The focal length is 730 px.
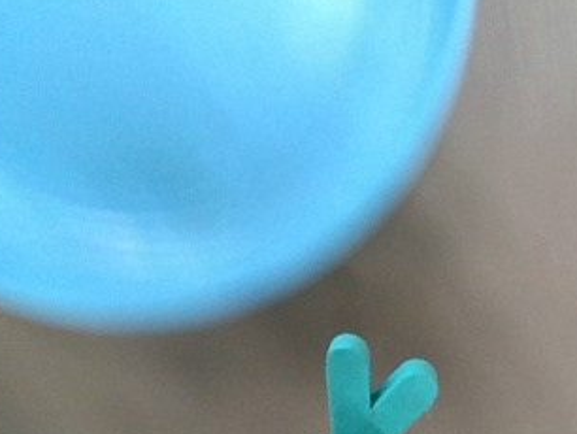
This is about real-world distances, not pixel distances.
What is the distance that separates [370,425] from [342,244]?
2.54 inches

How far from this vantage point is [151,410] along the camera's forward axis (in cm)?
25.0

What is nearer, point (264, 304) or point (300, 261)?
point (300, 261)

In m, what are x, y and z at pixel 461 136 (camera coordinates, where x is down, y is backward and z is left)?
(-0.024, -0.212, -0.051)

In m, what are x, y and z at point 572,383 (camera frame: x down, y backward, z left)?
(0.053, -0.222, -0.090)

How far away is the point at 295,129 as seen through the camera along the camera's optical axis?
0.705 ft

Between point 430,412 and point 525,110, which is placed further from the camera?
point 430,412

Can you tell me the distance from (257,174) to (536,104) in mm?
85

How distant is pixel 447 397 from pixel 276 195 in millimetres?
85

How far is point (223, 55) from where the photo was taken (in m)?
0.216

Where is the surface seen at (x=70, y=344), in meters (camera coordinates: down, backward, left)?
(0.041, -0.250, 0.069)

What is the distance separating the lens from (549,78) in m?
0.204

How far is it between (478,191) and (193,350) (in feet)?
0.342

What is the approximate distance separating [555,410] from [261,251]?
0.350 feet

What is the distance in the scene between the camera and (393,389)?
0.148 metres

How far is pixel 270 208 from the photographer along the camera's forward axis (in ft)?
0.715

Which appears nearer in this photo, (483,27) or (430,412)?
(483,27)

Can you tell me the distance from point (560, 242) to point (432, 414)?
0.069 meters

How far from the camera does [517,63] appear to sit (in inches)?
8.06

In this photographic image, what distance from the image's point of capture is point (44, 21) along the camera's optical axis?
0.733 feet

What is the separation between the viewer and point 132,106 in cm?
22.4
